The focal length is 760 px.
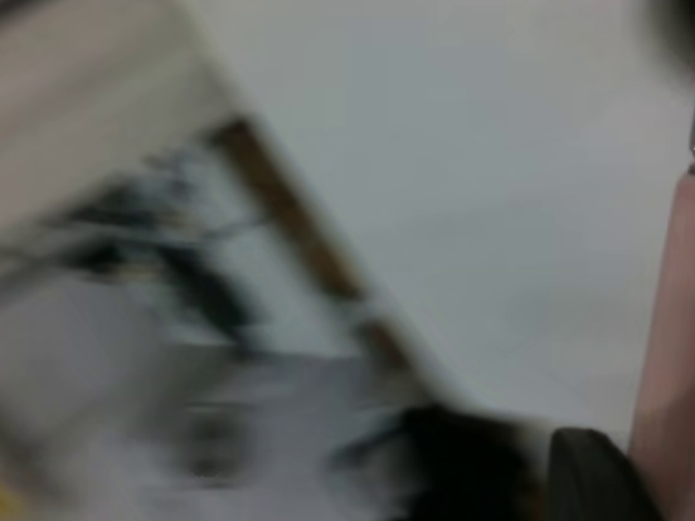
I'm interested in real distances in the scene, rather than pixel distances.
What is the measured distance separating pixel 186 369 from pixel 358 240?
1604 millimetres

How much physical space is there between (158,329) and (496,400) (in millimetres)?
1626

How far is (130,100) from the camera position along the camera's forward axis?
783 mm

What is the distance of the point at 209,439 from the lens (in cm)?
228.7

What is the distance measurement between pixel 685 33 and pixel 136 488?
7.040ft

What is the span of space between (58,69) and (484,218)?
435 millimetres

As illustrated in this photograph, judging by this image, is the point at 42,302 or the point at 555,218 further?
the point at 42,302

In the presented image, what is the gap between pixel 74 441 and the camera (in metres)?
2.16

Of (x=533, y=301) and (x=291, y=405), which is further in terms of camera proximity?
(x=291, y=405)

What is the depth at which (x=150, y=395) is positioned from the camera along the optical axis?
223.0 centimetres

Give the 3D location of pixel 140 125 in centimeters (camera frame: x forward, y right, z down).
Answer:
(80.1, -21.6, -14.1)

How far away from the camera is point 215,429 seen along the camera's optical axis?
2.29 meters

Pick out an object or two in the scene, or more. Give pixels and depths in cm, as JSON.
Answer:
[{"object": "pink spoon", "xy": [694, 306], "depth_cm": 11.2}]

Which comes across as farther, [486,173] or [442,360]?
[442,360]

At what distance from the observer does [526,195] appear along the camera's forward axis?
53.4cm

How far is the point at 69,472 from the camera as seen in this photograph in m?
2.15

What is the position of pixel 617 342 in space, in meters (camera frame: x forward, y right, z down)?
(0.557, 0.194, 0.060)

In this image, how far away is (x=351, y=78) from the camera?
2.003ft
